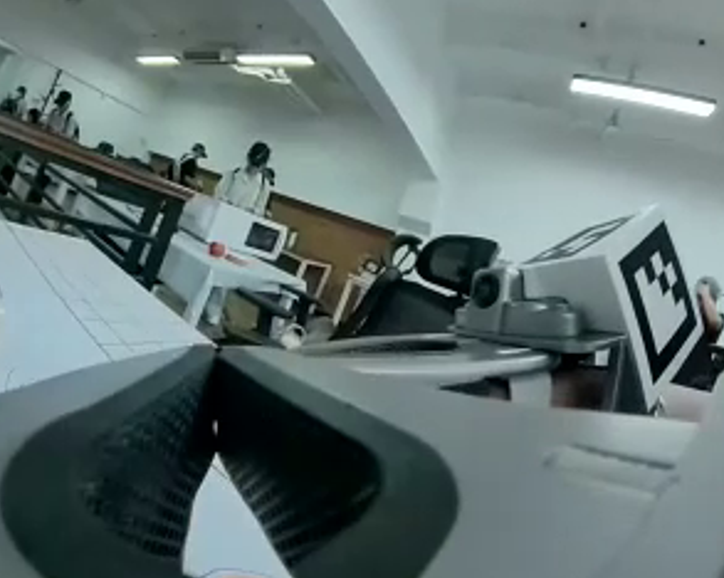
* **depth at pixel (277, 248):** 2.35 meters.
* **pixel (433, 70) z-depth:** 3.17 meters.
* **shallower of pixel (517, 13) and pixel (134, 85):** Pixel (517, 13).
* **pixel (458, 240) depth value:** 1.23 meters.
